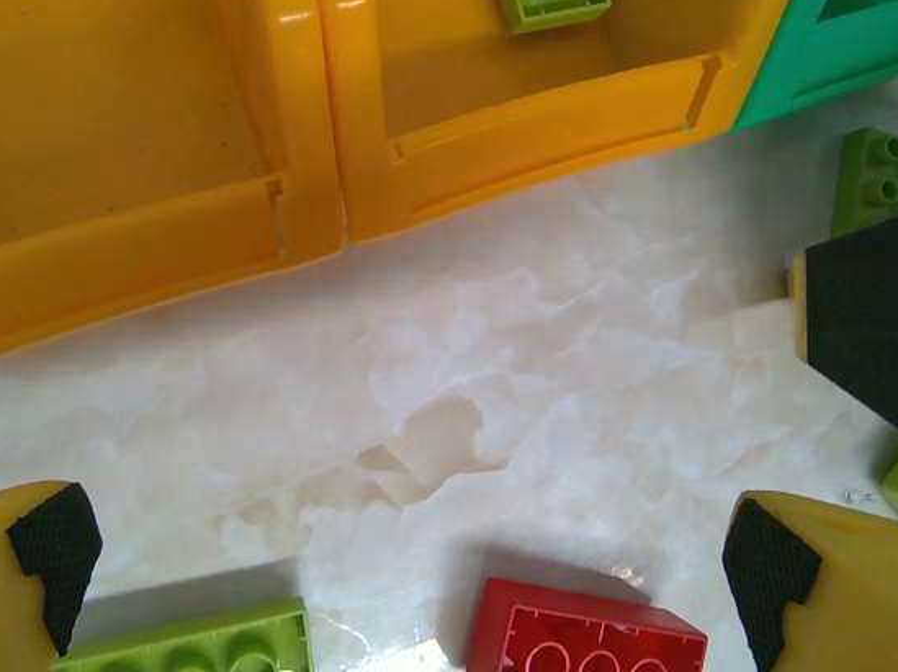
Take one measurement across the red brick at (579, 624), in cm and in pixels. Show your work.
Actual span ~ 6.4 cm
Endpoints: (471, 624), (687, 624)
Span in the image = 687 - 471 = 216 px
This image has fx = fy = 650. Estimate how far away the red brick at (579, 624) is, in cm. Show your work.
Depth = focal length * actual span / span in the image = 650 * 6.4 / 216 = 19.3 cm
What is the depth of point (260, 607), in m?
0.174
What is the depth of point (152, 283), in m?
0.147
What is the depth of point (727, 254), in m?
0.224
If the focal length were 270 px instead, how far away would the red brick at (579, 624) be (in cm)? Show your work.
Depth = focal length * actual span / span in the image = 270 * 6.4 / 216 = 8.0 cm
